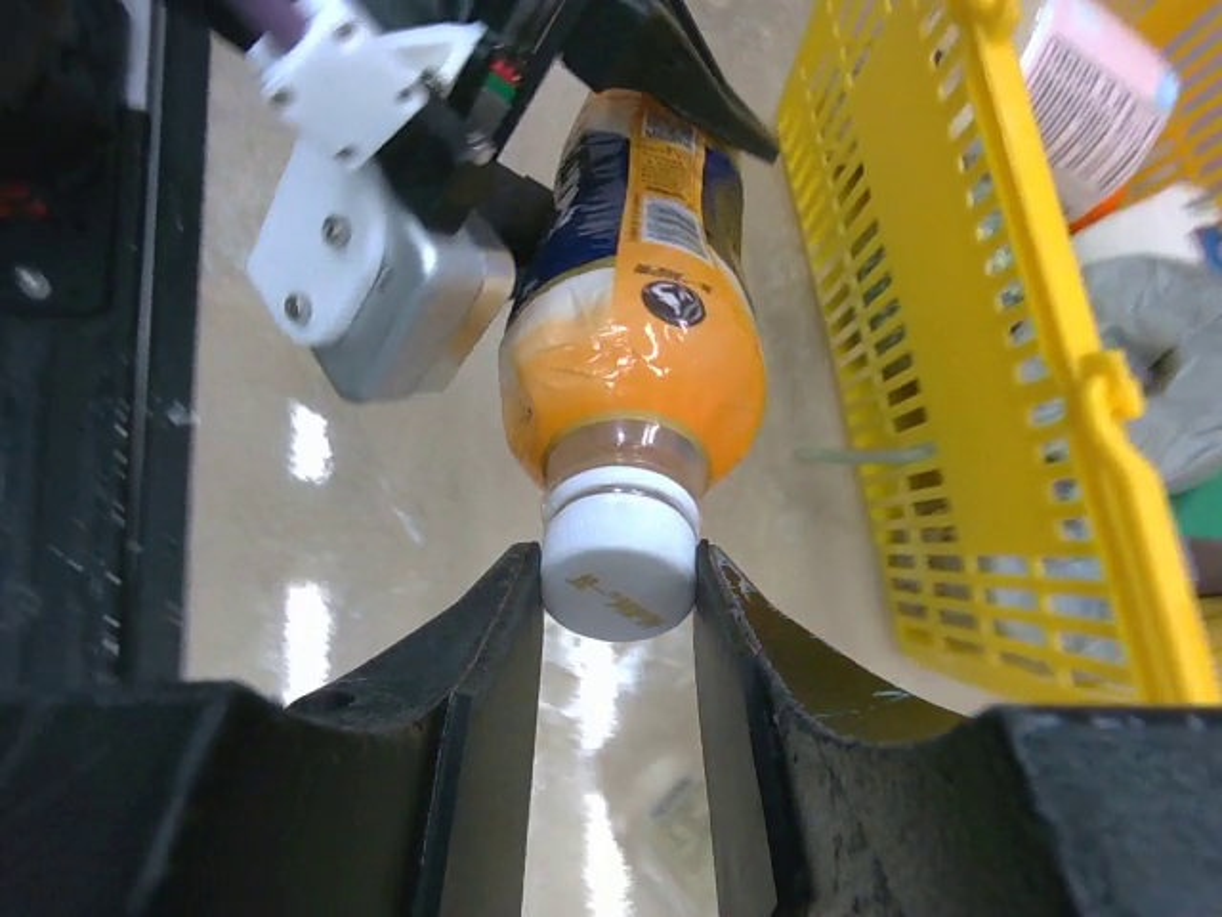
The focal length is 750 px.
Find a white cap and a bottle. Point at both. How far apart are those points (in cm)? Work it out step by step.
White cap: at (621, 526), depth ≈ 13.4 cm
Bottle: at (634, 383), depth ≈ 15.3 cm
Offset in the image plane ≈ 2.8 cm
Depth offset = 15.3 - 13.4 = 1.9 cm
Distance = sqrt(offset in the image plane^2 + depth offset^2) = sqrt(2.8^2 + 1.9^2) = 3.4 cm
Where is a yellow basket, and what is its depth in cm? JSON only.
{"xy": [1033, 554], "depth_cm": 31.3}
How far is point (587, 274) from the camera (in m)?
0.166
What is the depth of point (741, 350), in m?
0.165
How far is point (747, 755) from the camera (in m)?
0.084
